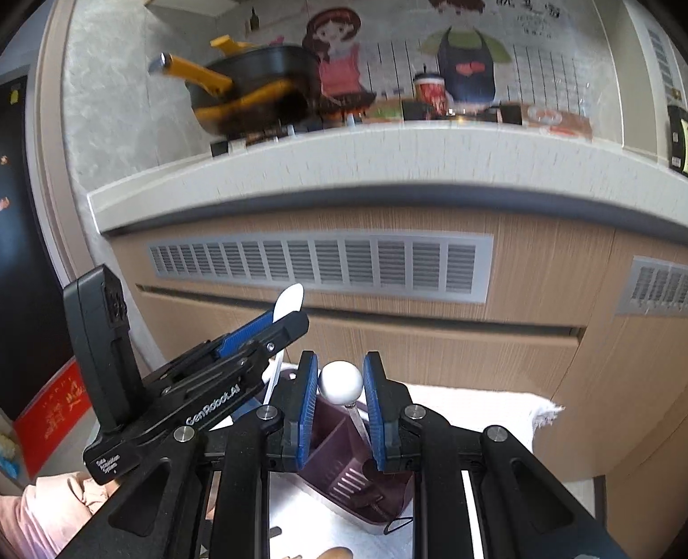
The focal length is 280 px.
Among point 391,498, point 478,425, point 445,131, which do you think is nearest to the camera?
point 445,131

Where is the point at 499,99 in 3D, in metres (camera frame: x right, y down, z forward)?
(0.431, -0.505, 0.553)

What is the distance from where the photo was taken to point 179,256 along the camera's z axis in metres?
0.421

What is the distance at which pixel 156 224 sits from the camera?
407mm

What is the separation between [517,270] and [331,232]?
20.9cm

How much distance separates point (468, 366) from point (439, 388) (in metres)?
0.060

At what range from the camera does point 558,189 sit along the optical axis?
0.178 meters

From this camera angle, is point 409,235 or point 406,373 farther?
point 406,373

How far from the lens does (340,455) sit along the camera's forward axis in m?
0.244

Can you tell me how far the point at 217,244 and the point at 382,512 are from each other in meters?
0.404

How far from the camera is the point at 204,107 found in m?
0.431

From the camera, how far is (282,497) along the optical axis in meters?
0.237

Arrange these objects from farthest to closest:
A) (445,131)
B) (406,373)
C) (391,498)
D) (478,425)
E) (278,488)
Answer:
(406,373) → (478,425) → (278,488) → (391,498) → (445,131)

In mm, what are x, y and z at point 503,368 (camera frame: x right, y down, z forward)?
(215, 117, 311)

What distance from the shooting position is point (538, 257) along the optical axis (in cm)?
23.5

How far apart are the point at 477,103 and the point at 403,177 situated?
0.625 m

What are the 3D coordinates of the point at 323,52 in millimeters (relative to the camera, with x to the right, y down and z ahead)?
(-59, -702, 635)

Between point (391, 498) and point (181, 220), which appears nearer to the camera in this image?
point (391, 498)

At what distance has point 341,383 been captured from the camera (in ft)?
0.388

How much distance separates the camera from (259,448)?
0.202 feet

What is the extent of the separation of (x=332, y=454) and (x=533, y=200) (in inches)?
12.40

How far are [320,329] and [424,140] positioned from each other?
0.928 ft
